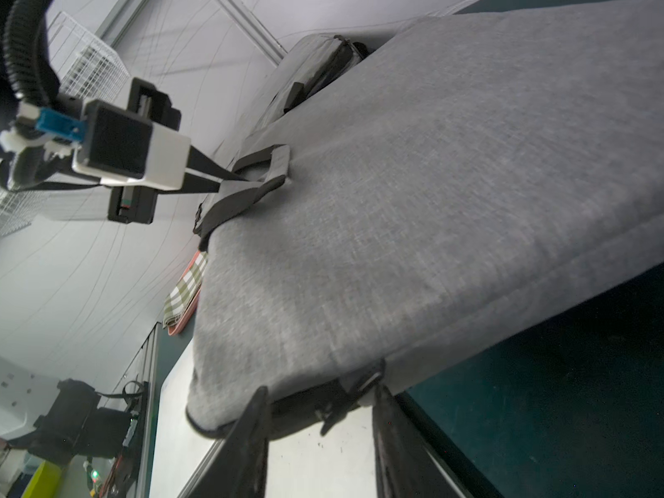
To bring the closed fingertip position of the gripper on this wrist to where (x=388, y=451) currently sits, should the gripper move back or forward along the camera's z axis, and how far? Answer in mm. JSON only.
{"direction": "back", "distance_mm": 29}

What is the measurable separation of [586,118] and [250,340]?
14.8 centimetres

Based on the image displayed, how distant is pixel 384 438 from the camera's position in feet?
0.23

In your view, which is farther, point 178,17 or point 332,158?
point 178,17

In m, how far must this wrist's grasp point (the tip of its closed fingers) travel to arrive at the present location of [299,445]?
0.14

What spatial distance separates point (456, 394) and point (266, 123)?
0.42 m

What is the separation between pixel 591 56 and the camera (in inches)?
5.54

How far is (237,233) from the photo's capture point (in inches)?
6.64

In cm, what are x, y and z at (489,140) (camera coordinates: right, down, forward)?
(6.7, -4.4, 12.4)

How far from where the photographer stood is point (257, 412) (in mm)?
82

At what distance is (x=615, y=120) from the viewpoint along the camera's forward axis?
0.10 metres

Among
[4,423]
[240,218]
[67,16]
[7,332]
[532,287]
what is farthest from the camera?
[7,332]

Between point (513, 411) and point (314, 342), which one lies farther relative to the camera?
point (513, 411)

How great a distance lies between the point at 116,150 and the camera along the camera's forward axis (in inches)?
5.68

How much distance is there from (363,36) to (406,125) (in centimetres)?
44.9

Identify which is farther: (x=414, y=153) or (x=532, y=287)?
(x=414, y=153)

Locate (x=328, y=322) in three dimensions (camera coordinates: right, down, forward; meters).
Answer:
(-0.002, 0.025, 0.102)

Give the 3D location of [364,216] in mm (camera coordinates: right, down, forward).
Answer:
(15, -15, 135)

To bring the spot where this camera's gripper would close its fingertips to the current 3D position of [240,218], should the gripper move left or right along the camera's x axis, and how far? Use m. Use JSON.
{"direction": "left", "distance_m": 0.055}

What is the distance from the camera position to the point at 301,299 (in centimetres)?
11.6

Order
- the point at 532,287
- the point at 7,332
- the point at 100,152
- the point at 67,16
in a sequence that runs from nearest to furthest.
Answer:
the point at 532,287
the point at 100,152
the point at 67,16
the point at 7,332

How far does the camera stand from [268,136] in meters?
0.32

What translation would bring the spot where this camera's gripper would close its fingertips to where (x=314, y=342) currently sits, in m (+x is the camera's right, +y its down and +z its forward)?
(0.000, -0.018, 0.003)

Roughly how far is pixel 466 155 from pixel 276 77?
0.56 metres

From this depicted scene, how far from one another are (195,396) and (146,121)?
14.2 cm

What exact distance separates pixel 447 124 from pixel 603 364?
0.401 feet

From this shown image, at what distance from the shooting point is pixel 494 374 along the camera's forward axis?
0.16 m
